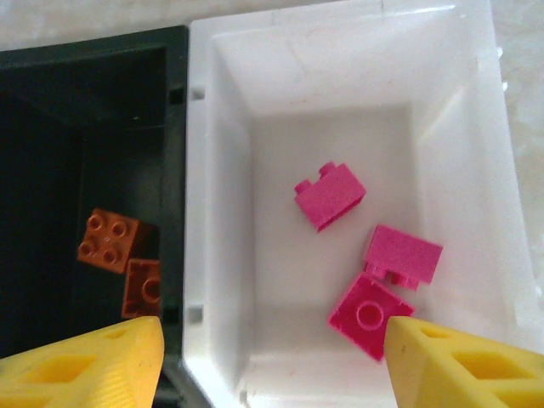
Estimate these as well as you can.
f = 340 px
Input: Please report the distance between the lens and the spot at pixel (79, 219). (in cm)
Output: 22.3 cm.
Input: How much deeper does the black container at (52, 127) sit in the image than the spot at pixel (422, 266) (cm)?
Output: 4.9 cm.
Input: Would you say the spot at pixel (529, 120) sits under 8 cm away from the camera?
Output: No.
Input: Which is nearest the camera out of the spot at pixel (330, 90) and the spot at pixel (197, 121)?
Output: The spot at pixel (197, 121).
